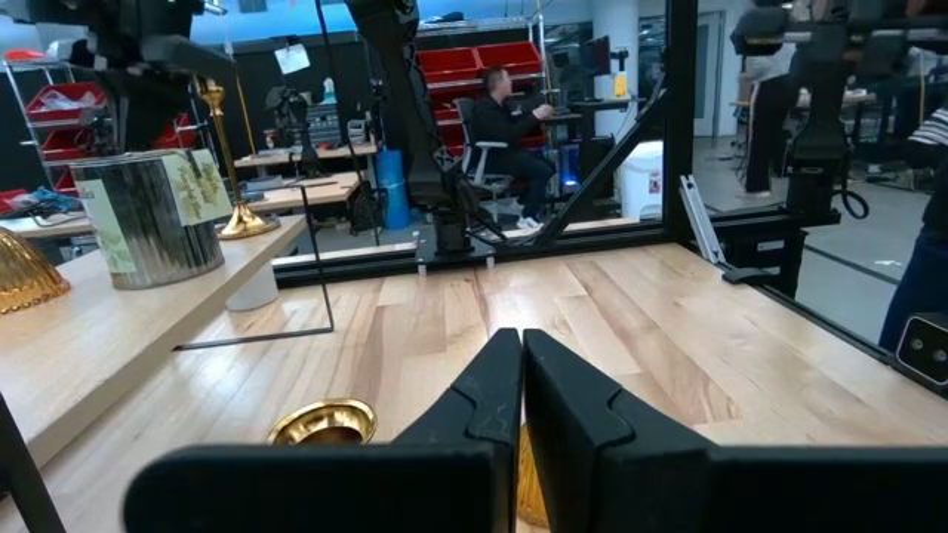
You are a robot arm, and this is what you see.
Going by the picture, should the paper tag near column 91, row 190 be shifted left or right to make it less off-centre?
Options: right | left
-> right
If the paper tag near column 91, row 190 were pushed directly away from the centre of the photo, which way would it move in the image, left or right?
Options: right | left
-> left
